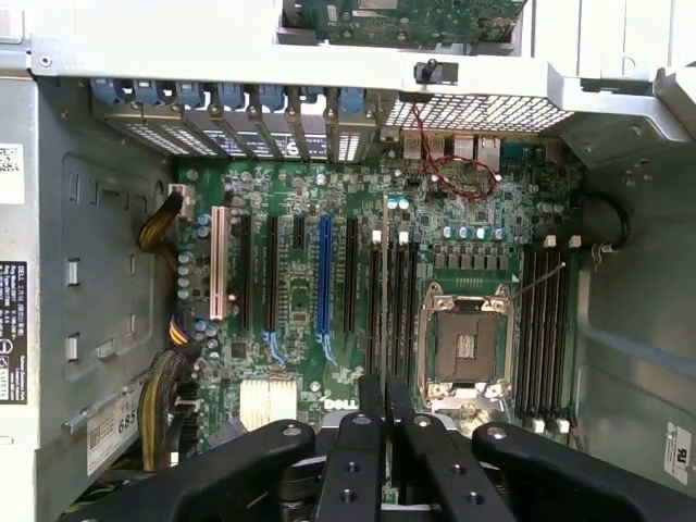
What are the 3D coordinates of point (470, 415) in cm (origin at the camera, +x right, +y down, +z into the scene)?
(10.1, 12.3, 35.0)

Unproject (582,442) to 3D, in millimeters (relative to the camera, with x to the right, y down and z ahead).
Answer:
(193, 145, 348)

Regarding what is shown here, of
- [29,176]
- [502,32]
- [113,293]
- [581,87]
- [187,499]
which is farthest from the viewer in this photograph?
[502,32]

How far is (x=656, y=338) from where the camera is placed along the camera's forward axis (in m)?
0.275

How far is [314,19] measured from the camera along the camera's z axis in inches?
12.01

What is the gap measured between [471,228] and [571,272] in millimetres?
90

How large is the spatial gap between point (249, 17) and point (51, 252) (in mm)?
250

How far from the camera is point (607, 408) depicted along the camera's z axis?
320 mm

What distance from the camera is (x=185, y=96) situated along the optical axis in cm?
21.4

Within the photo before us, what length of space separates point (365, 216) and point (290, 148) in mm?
82

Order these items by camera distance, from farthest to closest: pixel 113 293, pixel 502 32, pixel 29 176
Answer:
pixel 502 32, pixel 113 293, pixel 29 176

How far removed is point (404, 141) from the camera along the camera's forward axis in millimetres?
327

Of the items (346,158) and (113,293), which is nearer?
(113,293)

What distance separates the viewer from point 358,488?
0.078 meters

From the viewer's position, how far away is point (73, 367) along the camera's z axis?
0.219 m

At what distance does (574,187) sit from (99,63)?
1.099ft

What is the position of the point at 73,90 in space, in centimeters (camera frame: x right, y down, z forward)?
(-13.5, -8.6, 20.9)

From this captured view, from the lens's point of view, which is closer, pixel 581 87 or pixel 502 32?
pixel 581 87

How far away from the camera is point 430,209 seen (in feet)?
1.116

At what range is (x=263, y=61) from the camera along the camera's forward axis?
0.183 m

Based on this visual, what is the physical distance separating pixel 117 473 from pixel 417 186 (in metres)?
0.290

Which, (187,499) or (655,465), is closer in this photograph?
(187,499)

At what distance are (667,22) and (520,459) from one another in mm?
438
